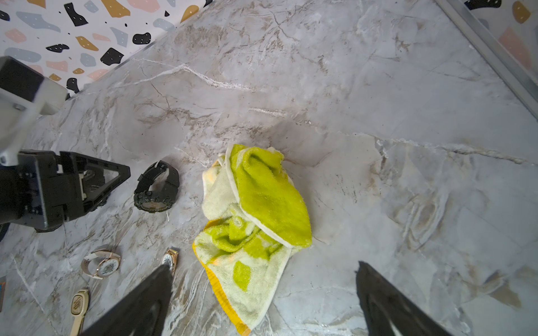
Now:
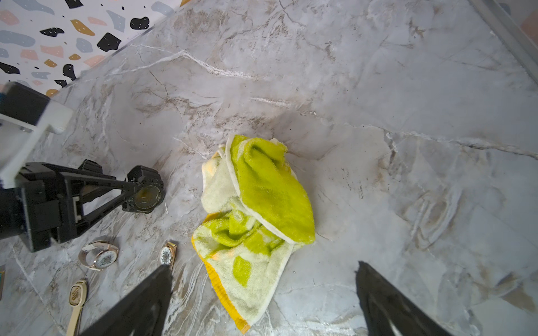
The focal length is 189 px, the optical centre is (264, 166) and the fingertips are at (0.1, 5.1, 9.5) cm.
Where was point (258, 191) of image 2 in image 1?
[256, 197]
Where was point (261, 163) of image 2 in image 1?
[259, 171]
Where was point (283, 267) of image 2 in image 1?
[282, 271]
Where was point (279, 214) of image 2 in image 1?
[277, 219]
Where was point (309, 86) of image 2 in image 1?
[304, 97]
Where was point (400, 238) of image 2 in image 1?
[393, 240]
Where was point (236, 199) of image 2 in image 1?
[235, 206]
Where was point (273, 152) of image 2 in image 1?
[271, 160]
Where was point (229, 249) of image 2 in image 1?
[229, 254]
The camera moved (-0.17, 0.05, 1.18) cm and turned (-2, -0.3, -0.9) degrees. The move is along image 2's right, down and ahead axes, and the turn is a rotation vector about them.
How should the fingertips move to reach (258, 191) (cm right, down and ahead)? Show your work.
Same point in image 1: (256, 197)
Lens distortion: small
Without the rotation = (256, 197) rotated by (2, 0.3, 0.9) degrees = (257, 190)
Shift in x = 257 - 258 = -1 px, too small to triangulate
Depth ≈ 20.9 cm
Right of the camera ≈ -0.7 cm
Down from the camera ≈ 2.5 cm
Offset = (right, down, depth) - fingertips = (-0.7, 2.5, 20.9) - (0.1, 5.1, 9.5) = (-0.8, -2.6, 11.4) cm
Would the fingertips close on that exact spot? no
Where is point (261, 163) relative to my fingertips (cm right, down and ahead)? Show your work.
Same point in image 1: (259, 171)
Lens distortion: small
Without the rotation = (259, 171) rotated by (2, 0.3, 0.9) degrees = (260, 164)
Shift in x = 260 - 261 = -1 px, too small to triangulate
Depth ≈ 20.1 cm
Right of the camera = (x - centre x) · depth / focal length = (261 - 264) · 20.1 / 189 = -0.3 cm
Down from the camera = (y - centre y) · depth / focal length = (163 - 166) · 20.1 / 189 = -0.3 cm
Offset = (right, down, depth) - fingertips = (-0.3, -0.3, 20.1) - (0.1, 5.1, 9.5) = (-0.4, -5.4, 10.6) cm
Would the fingertips close on that exact spot? no
